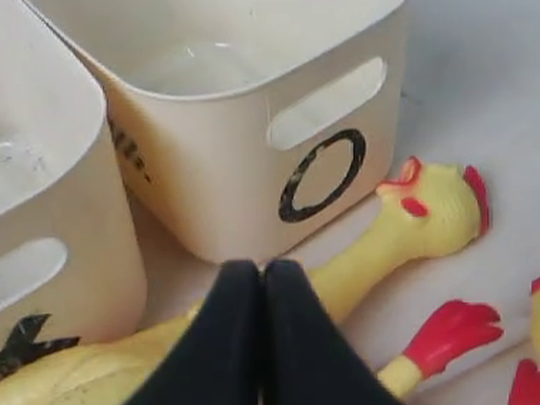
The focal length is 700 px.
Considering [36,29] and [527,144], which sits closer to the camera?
[36,29]

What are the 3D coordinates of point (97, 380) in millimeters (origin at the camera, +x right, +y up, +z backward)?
(-67, -68, -284)

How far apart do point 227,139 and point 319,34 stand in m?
0.18

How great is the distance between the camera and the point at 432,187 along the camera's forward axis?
394 millimetres

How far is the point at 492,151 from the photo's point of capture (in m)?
0.46

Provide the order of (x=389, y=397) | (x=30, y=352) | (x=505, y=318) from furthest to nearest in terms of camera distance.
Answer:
(x=505, y=318), (x=30, y=352), (x=389, y=397)

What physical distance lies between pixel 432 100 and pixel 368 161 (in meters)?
0.12

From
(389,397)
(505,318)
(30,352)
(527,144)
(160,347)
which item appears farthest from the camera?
(527,144)

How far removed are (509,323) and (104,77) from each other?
0.24 m

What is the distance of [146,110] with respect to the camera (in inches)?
13.11

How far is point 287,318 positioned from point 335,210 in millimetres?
327

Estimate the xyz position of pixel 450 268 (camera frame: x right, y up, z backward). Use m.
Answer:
(0.102, -0.037, -0.407)

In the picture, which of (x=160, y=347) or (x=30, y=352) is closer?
(x=160, y=347)

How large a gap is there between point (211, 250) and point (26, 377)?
13.9cm

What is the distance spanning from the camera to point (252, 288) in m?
0.10

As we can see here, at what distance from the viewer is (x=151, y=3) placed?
0.53m

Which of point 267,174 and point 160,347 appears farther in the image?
point 267,174

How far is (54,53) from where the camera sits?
0.35 m

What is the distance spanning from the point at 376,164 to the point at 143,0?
0.24 m

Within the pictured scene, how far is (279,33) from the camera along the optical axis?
0.52 m

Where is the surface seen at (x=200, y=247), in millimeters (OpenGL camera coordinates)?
(-40, -26, -409)

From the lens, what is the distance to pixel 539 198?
1.423ft

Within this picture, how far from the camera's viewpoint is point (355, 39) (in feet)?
1.07
